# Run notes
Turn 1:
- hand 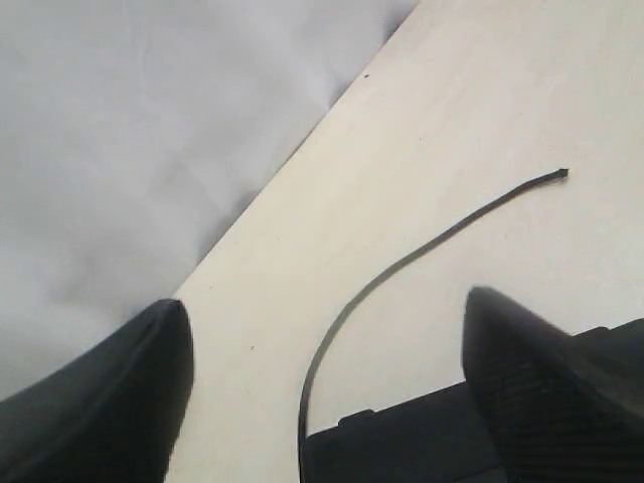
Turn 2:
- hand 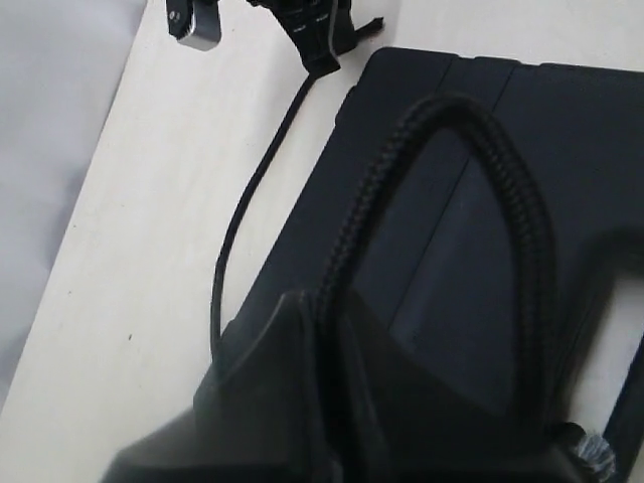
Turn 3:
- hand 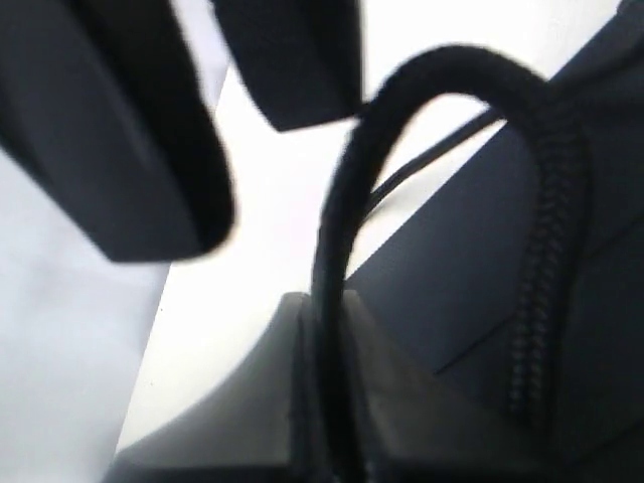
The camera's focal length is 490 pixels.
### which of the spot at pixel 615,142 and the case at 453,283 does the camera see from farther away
the case at 453,283

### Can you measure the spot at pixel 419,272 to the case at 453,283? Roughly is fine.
0.02 m

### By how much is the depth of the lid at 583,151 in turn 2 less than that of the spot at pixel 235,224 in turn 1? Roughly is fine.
0.40 m

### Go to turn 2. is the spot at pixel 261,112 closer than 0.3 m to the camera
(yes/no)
no

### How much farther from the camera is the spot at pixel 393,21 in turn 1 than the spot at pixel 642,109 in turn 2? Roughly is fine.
0.55 m

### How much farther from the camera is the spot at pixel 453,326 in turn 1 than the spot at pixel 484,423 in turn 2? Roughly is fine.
0.38 m

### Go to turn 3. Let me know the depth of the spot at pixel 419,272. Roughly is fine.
0.19 m

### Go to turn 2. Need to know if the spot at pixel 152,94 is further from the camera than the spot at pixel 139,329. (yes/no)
yes

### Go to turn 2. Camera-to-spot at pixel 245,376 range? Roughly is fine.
0.08 m

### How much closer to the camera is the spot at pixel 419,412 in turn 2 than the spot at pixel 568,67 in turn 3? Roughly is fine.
0.10 m

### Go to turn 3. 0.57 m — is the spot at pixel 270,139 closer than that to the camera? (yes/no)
yes

